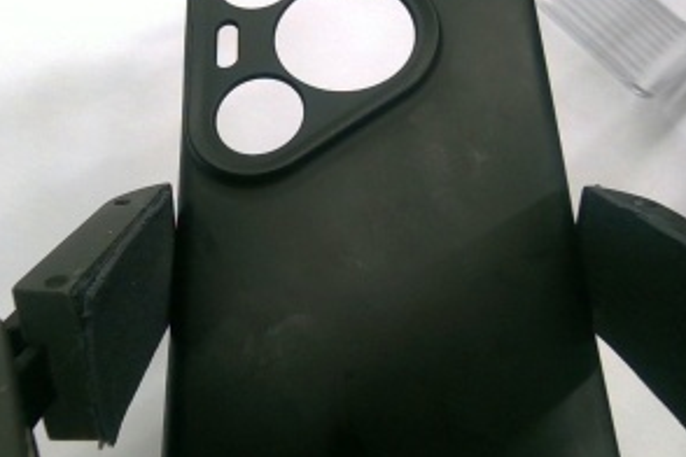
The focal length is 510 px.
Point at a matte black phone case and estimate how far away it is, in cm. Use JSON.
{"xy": [386, 364], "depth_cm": 8.0}
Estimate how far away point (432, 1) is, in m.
0.099
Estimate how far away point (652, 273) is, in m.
0.073
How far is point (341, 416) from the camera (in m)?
0.079
